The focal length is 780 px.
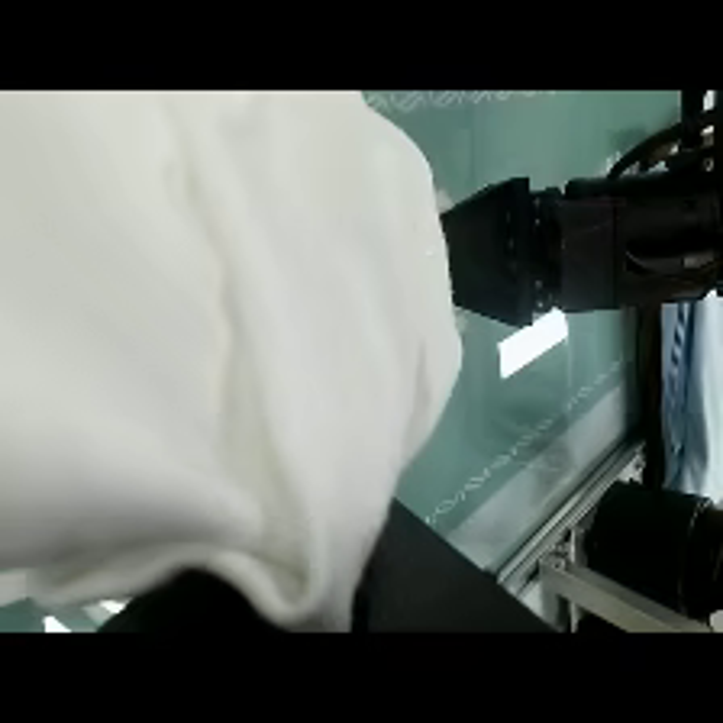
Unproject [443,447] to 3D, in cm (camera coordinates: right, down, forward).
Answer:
(6.3, 4.3, 45.5)

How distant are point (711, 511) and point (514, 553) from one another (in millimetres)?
151

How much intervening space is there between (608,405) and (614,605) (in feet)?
0.57

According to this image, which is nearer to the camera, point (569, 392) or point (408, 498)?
point (408, 498)

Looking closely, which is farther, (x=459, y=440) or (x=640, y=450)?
(x=640, y=450)

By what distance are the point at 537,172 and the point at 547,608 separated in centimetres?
31.2

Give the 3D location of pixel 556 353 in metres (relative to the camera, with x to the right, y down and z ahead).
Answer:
(0.159, -0.015, 0.560)

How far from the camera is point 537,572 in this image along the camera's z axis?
0.55 meters

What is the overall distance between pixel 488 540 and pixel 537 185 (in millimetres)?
235

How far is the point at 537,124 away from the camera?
0.51 meters

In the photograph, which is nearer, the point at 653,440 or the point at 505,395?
the point at 505,395

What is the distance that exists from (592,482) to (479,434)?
0.574ft

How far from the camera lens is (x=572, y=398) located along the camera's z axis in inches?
23.19

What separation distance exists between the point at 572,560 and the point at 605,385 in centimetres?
14.9

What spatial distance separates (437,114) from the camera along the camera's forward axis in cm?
42.0

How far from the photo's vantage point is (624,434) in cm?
67.3

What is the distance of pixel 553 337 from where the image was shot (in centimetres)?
55.3

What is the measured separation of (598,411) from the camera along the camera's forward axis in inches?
24.74

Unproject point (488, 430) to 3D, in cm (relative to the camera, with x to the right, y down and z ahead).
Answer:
(9.7, 3.6, 49.6)

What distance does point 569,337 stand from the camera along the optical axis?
0.58 meters

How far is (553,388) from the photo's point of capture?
56.3cm
